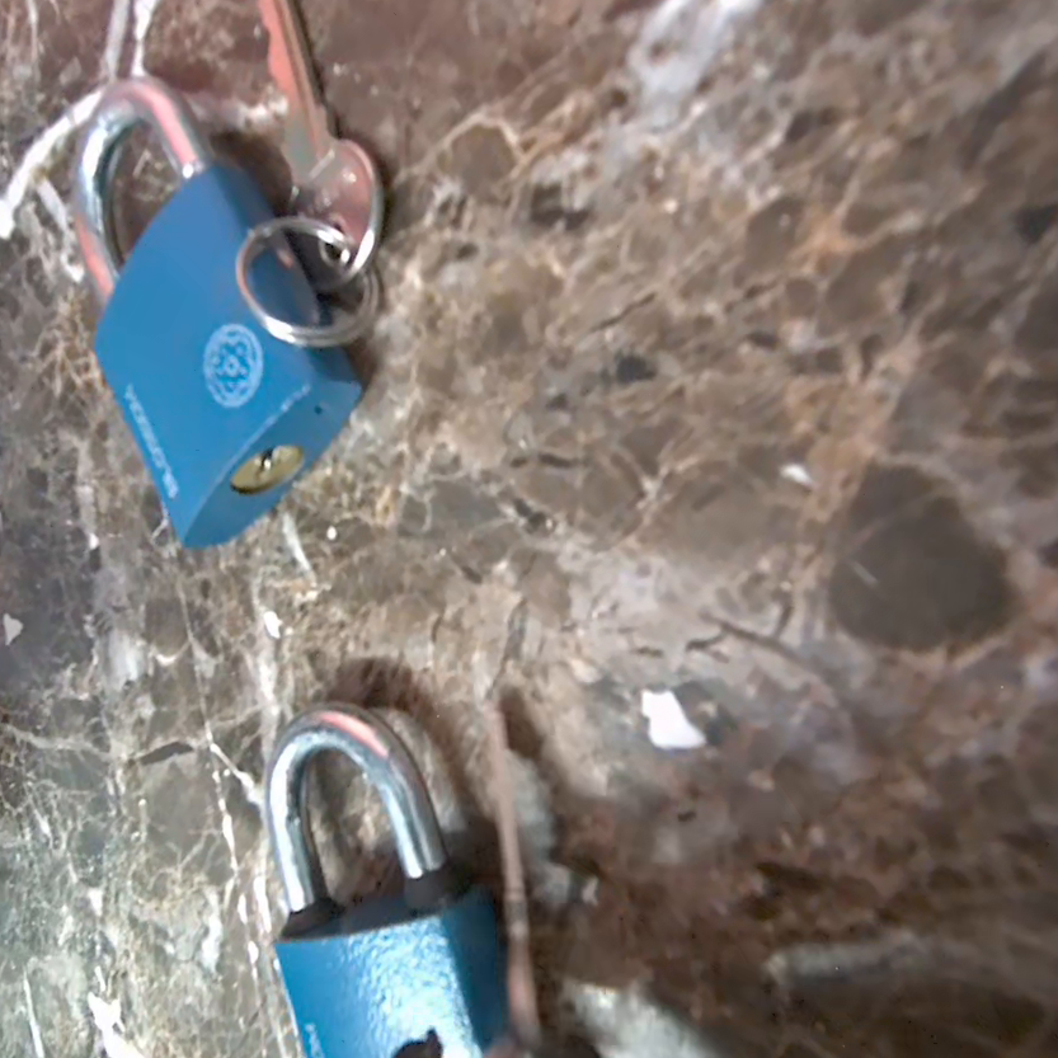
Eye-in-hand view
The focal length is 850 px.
Cropping in from just one edge, from which edge, top or bottom, would the blue padlock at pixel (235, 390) survive longer than the key at pixel (337, 183)? top
Would the blue padlock mostly fit inside a crop of the image's left half? yes
